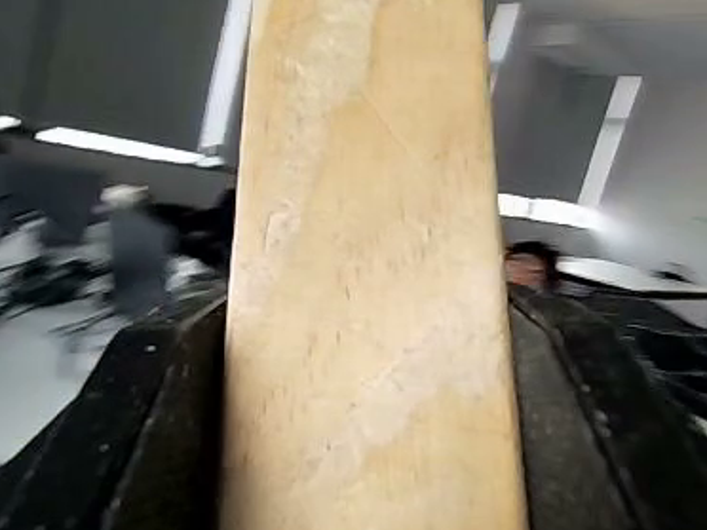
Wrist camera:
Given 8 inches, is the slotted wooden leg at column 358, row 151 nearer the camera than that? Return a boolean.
true
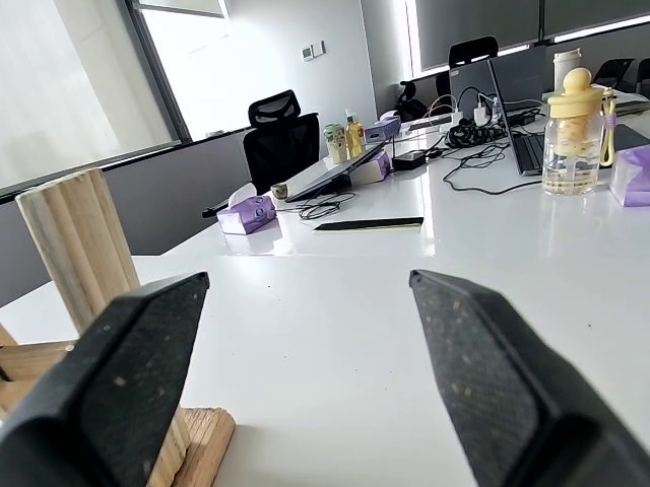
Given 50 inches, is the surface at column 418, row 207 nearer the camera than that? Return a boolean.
true
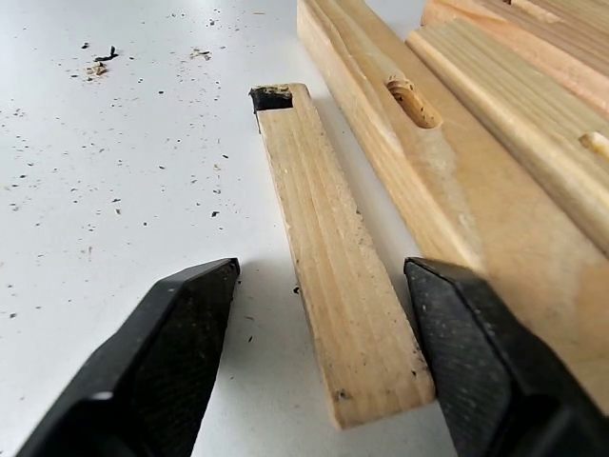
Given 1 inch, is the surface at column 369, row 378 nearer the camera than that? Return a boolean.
false
